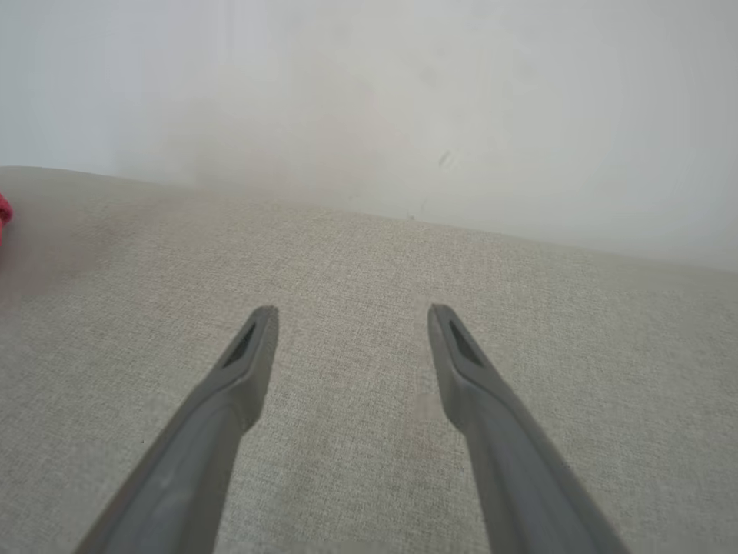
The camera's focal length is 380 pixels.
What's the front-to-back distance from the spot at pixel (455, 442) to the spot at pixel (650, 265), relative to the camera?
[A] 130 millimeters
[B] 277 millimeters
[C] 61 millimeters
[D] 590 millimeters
A
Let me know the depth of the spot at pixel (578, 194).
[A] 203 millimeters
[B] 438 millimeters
B
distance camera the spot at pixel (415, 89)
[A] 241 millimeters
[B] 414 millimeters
B
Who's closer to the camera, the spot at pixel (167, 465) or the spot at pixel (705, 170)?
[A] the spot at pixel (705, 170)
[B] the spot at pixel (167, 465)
B
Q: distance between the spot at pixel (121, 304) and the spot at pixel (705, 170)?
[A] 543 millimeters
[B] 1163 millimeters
A
